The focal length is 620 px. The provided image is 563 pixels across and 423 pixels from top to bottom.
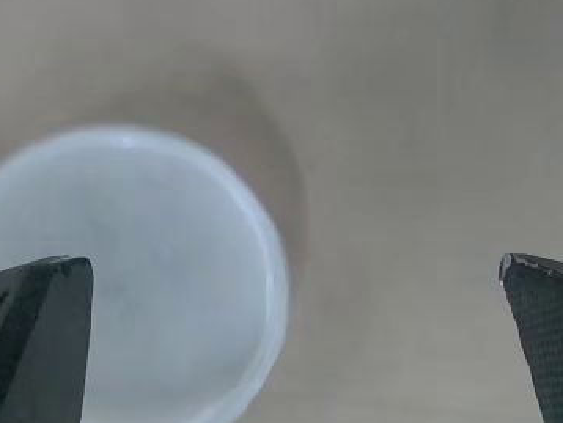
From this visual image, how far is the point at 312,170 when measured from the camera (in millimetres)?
125

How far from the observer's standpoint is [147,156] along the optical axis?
12.0 cm

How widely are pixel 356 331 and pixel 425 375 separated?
0.054 ft

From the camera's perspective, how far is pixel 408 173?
0.127m

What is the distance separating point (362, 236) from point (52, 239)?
0.202ft

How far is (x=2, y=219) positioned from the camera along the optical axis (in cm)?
11.8

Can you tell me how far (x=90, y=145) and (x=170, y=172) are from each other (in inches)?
0.66

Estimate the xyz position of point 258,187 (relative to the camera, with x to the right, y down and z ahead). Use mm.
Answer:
(-5, -5, 123)

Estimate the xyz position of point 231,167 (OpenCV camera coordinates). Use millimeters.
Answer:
(-10, -9, 123)

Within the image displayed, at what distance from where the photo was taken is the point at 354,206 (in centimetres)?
12.6

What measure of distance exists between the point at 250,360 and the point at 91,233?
4.0 centimetres

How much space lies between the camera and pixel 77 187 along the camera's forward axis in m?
0.120

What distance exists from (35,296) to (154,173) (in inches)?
1.99

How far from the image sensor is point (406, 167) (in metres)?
0.127

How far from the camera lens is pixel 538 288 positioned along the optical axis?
94 millimetres

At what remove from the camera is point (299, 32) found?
0.126 meters

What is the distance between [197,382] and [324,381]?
2.5 centimetres

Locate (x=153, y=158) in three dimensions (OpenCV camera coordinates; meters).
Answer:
(-0.025, -0.011, 0.121)
